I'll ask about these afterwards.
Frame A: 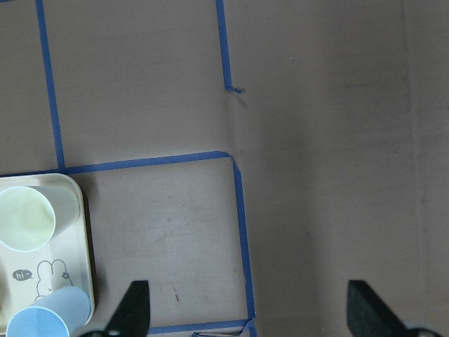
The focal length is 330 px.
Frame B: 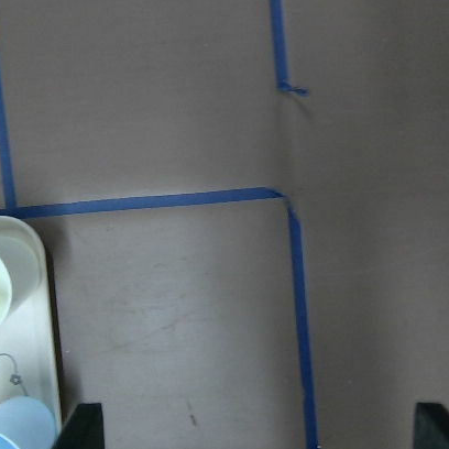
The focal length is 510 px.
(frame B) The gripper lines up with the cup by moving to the left.
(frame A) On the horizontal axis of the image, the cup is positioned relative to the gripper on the left.
